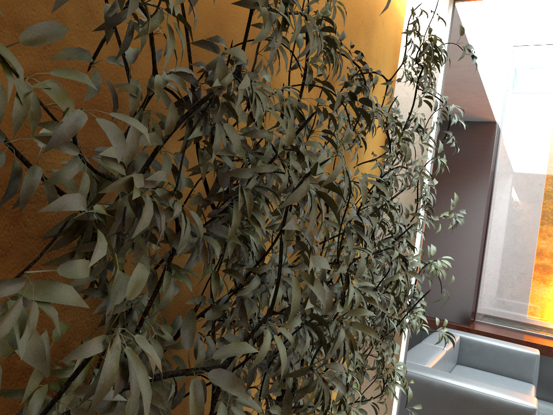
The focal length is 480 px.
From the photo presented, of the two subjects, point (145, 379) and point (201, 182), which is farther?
point (201, 182)

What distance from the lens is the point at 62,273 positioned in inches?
21.1

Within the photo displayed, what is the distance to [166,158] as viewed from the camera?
2.91 feet

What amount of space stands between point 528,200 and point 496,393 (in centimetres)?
351

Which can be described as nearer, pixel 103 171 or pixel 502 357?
pixel 103 171

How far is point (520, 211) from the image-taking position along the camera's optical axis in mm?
5810

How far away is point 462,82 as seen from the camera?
439cm

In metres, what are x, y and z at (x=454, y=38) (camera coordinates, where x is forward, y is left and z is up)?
(3.44, -1.28, 1.22)

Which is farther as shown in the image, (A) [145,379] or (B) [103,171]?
(B) [103,171]

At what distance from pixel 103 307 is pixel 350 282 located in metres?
0.59

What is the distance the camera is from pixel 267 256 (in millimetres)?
1802

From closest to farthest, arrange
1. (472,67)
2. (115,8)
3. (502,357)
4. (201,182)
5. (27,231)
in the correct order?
(115,8), (27,231), (201,182), (472,67), (502,357)

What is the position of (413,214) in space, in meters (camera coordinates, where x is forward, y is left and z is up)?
(2.46, -0.70, -0.03)

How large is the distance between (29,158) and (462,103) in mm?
4874

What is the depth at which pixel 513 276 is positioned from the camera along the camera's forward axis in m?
5.79

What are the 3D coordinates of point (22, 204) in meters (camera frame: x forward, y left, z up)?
(0.74, 0.39, 0.00)

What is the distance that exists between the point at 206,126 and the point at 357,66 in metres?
0.75

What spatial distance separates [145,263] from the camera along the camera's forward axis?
94cm

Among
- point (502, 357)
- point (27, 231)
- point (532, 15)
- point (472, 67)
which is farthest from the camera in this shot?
point (532, 15)

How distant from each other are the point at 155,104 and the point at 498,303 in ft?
18.7

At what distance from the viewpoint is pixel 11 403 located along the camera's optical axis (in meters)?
0.97

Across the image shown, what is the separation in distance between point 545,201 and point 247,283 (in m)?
5.62

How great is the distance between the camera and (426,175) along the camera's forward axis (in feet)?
4.96
